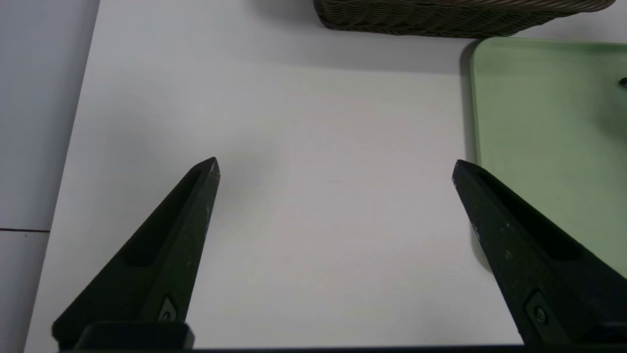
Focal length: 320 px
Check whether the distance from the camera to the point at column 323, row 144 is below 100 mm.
no
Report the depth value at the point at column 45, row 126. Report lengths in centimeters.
It's about 31 cm away.
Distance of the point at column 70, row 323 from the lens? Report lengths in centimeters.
Depth: 6 cm.
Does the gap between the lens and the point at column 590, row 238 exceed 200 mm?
yes
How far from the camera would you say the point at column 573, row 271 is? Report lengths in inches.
Somewhere near 3 in.
